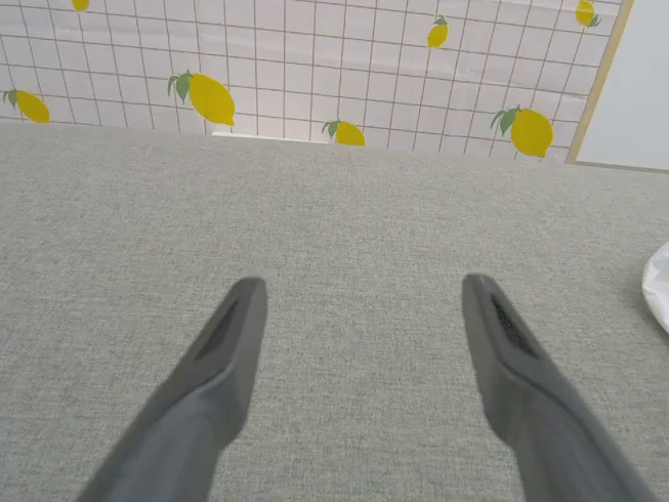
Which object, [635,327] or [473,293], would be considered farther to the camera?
[635,327]

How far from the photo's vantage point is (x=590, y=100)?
0.886m

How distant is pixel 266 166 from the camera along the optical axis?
38.2 centimetres

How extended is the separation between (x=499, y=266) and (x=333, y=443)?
14.9 centimetres

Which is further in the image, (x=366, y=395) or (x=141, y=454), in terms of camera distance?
(x=366, y=395)

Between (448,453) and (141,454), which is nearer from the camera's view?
(141,454)

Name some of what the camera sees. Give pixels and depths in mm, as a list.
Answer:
- lemon-print grid panel [266,8]: 828 mm

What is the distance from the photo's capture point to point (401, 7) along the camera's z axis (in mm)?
816

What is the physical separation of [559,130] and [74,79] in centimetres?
89.7

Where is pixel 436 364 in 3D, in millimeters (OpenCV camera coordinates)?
(46, 51, 223)

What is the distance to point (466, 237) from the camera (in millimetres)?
308

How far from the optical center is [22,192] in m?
0.327

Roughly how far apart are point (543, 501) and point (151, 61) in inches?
38.10

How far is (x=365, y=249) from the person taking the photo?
0.949 feet

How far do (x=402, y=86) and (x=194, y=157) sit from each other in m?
0.597

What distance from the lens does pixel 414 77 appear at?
0.880 meters

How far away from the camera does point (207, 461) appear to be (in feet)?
0.244

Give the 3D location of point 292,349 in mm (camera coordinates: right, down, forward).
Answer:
(-19, 44, 225)
